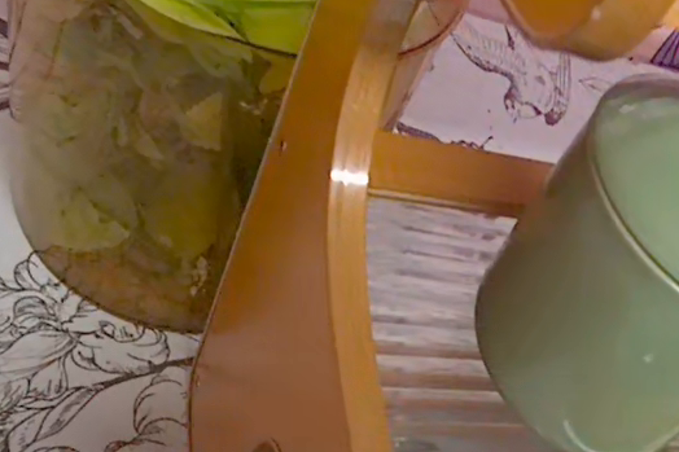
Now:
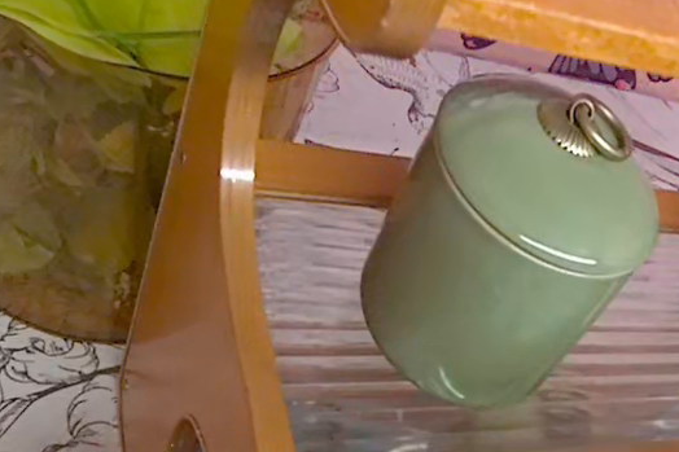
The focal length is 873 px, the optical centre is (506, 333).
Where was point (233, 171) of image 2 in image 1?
[347, 172]
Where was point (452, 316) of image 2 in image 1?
[589, 360]
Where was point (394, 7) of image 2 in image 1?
out of view
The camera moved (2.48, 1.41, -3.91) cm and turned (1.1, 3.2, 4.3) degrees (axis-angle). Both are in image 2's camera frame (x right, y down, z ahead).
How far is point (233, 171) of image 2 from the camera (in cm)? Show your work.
Same point in image 1: (347, 172)
Lens distortion: small, but non-square pixels can throw off triangulation
Estimated depth ~ 25.4 cm
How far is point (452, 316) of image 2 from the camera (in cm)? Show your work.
Same point in image 1: (589, 360)
Lens distortion: small
With the camera's turn undone = (589, 360) rotated by (-1.1, -3.2, -4.3) degrees = (543, 372)
Disparity in x = 543 - 452 = 91 px
Pixels from centre = 543 - 506 = 37 px
Depth = (focal length * move right - pixels from centre * move ahead) / disparity = (873 * 2.48 - 37 * (-3.91)) / 91 = (2165.04 - (-144.67)) / 91 = 2309.71 / 91 = 25.4 cm
